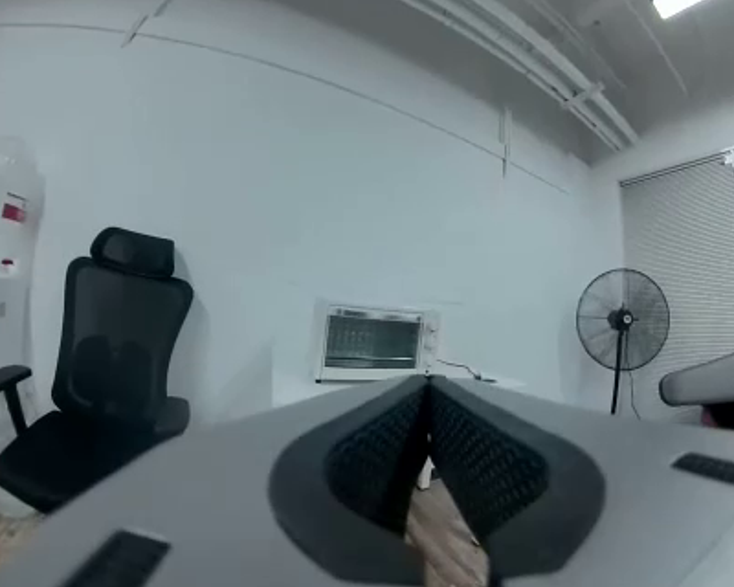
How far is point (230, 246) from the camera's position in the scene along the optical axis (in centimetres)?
117.2

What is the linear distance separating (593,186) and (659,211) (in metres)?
0.759

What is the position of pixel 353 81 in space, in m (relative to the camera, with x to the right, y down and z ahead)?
(-0.125, -1.195, 1.312)

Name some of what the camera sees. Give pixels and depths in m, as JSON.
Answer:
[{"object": "toaster oven", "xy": [375, 342], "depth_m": 0.917}, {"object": "standing fan", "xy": [622, 321], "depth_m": 1.532}]

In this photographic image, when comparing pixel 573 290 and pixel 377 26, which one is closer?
pixel 377 26

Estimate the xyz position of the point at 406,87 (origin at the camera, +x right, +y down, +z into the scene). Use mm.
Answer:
(205, -1286, 1424)

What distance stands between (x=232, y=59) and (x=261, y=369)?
5.030 ft

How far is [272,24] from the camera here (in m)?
1.139

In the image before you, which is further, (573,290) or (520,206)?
(573,290)

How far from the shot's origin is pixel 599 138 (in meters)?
1.998

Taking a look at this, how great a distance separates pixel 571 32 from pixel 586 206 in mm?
1623

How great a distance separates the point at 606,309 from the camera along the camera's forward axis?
1.674m

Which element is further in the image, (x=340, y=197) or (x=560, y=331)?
(x=560, y=331)

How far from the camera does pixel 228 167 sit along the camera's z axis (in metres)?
1.144

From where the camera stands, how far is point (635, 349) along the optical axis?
1547 millimetres

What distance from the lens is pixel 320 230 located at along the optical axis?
4.245 feet

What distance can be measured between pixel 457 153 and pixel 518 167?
0.600 metres

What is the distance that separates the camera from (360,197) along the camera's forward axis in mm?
1350
